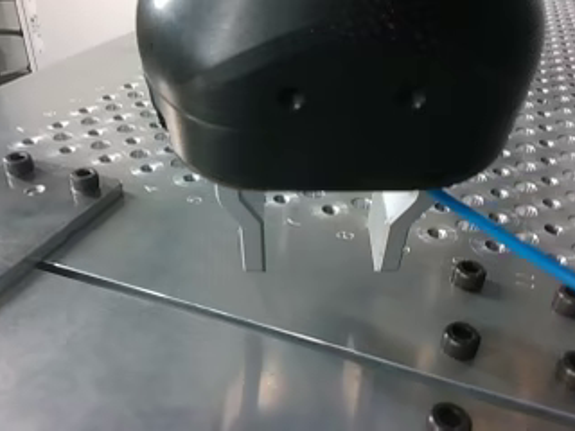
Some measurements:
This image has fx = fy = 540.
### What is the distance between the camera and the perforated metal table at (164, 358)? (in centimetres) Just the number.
14.2

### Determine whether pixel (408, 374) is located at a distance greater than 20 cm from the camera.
nope

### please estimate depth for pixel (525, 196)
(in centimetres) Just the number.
22.4

